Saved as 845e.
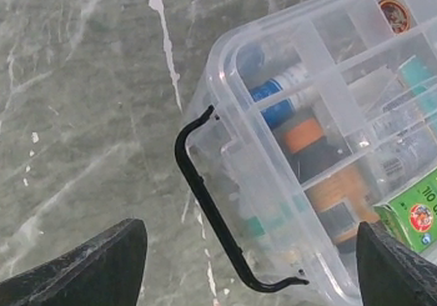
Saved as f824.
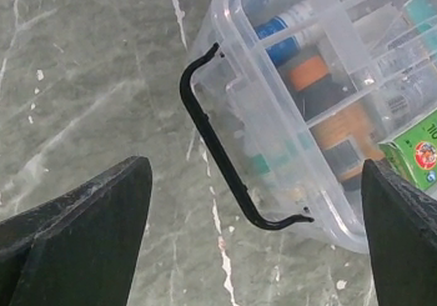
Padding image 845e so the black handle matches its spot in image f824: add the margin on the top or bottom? Bottom.
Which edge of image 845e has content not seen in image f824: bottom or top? Top.
